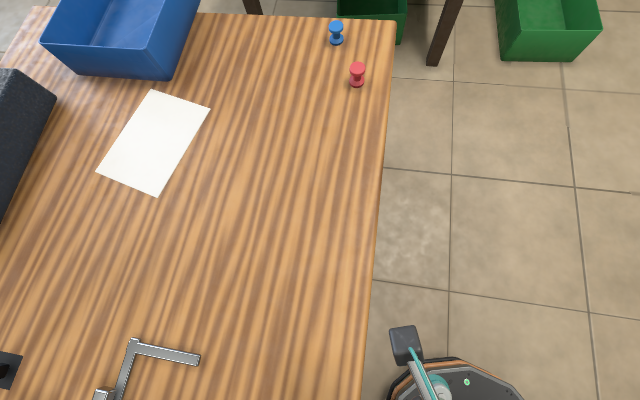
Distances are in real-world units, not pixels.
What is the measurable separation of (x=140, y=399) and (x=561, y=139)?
207.1cm

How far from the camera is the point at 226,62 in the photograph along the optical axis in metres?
0.923

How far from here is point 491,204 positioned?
1496 millimetres

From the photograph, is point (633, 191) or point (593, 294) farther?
point (633, 191)

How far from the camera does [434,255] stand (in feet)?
4.731

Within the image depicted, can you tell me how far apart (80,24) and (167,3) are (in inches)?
13.46

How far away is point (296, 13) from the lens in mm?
2010

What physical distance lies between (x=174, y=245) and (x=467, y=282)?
127.7 cm

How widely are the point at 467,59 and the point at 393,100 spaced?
1.745ft

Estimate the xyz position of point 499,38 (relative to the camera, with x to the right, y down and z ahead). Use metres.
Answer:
(1.090, -0.981, 1.784)

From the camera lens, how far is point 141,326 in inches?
27.40

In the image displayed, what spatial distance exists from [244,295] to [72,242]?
0.495 m

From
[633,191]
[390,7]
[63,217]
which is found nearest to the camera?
[63,217]

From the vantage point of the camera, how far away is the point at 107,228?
0.781 metres

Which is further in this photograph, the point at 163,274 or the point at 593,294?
the point at 593,294

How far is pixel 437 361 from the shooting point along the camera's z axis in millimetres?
1214

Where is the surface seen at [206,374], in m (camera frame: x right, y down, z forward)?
(-0.252, 0.387, 0.652)

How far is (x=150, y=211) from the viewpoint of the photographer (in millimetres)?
786

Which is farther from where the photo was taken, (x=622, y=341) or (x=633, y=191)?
(x=633, y=191)

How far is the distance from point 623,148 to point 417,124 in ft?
3.436

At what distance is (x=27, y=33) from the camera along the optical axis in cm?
103.9

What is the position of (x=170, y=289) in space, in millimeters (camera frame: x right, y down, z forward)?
(-365, 219, 717)

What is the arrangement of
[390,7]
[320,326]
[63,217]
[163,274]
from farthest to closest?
[390,7], [63,217], [163,274], [320,326]
